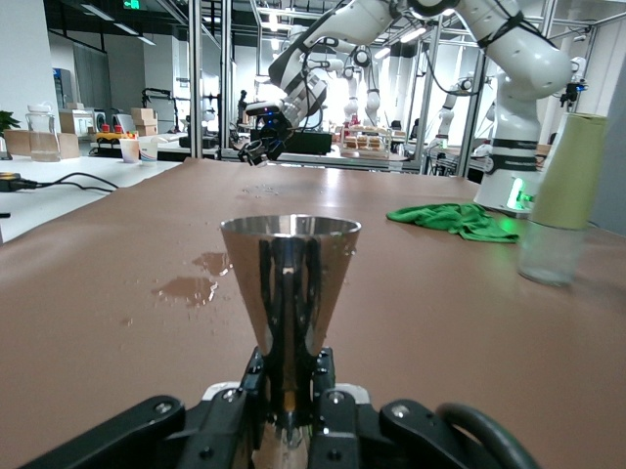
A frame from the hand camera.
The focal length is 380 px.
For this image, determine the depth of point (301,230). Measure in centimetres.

About 14.2 cm from the camera.

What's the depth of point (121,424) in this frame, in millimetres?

Around 102 mm.

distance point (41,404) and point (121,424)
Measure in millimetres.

Best guess: 216 mm.

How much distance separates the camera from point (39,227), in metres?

Close to 0.613 m.

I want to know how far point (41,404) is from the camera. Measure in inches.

I'd estimate 10.2 in.

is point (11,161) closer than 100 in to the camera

yes

